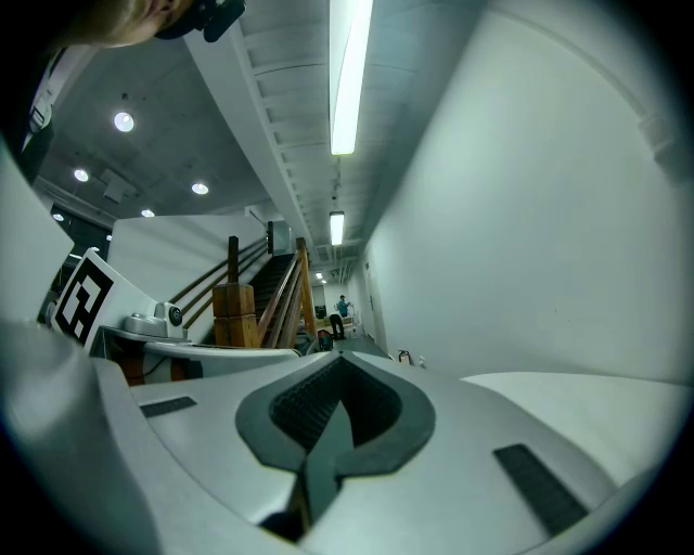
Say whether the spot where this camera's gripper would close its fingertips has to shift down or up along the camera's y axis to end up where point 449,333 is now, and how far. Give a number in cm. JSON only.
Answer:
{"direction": "down", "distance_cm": 38.2}

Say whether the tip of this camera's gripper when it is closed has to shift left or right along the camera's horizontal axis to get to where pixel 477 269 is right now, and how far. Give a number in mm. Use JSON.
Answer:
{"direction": "right", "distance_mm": 722}

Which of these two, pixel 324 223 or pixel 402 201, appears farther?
pixel 324 223

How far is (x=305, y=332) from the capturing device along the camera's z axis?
2.342 metres

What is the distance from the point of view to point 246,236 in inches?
144.89

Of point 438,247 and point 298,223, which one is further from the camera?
point 298,223

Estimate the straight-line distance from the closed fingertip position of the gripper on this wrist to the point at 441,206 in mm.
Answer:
1212

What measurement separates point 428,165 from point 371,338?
13.119 ft

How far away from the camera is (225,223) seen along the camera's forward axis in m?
2.764

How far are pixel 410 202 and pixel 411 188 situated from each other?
12.9 centimetres

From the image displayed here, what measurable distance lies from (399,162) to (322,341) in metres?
3.819

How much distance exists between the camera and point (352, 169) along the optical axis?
1.779 meters

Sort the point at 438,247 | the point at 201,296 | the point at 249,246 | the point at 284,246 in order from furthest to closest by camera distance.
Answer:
the point at 284,246, the point at 249,246, the point at 201,296, the point at 438,247

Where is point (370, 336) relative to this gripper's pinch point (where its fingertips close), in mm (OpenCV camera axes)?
(611, 1624, 4168)

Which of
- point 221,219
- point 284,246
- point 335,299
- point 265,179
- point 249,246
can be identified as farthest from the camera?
point 284,246

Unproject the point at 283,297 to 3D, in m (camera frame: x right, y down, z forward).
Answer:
(-0.738, 0.261, 1.801)

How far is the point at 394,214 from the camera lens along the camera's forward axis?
5.923ft

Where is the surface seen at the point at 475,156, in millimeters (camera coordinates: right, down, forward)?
(652, -606, 605)

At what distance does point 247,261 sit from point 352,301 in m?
3.192

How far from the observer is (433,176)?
99.7 centimetres

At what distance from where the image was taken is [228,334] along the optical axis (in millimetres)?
657

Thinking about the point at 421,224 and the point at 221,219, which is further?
the point at 221,219

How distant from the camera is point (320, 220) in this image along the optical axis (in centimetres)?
289.1

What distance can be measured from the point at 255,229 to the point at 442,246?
4734 millimetres

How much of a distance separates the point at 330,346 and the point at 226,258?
9.880ft

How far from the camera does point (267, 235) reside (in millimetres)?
4993

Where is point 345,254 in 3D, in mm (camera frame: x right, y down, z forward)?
(-71, -550, 4334)
